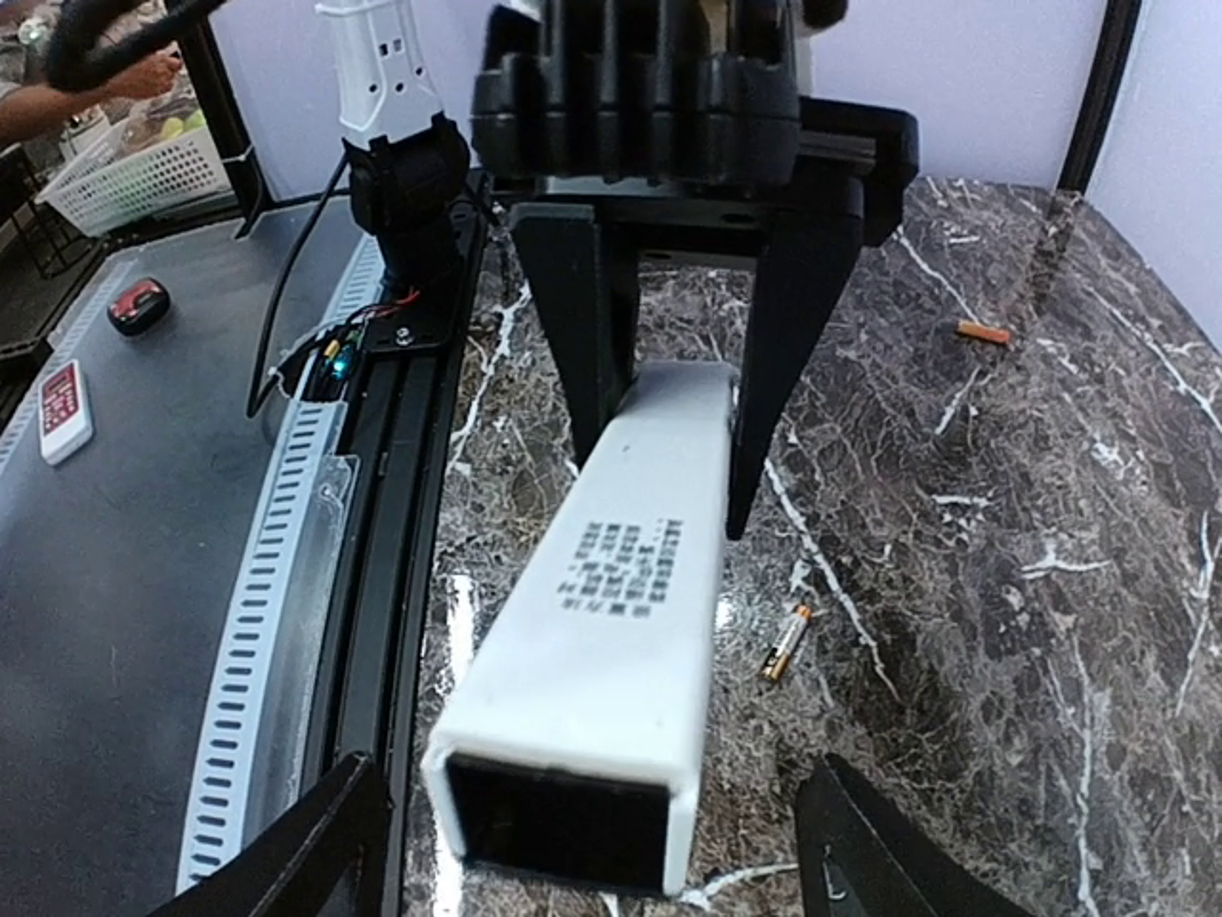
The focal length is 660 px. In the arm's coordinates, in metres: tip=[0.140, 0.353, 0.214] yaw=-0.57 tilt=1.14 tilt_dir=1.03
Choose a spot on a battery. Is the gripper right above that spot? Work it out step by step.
Battery: at (778, 660)
Where the gripper would land: (595, 792)
Error right in the picture ~ 0.079 m
Error up in the picture ~ 0.098 m
Picture right, in the arm's axes = (cos(yaw), sin(yaw)) = (cos(-0.57), sin(-0.57)) = (0.842, -0.540)
Picture up, in the arm's axes = (-sin(yaw), cos(yaw)) = (0.540, 0.842)
Move = error right * picture right + error up * picture up = 0.079 * (0.842, -0.540) + 0.098 * (0.540, 0.842) = (0.119, 0.040) m
New position = tip + move = (0.140, 0.353) + (0.119, 0.040) = (0.259, 0.393) m
Length of the move = sqrt(0.119**2 + 0.040**2) = 0.126 m
Lined up (within 0.02 m)? 0.126 >= 0.02, so no
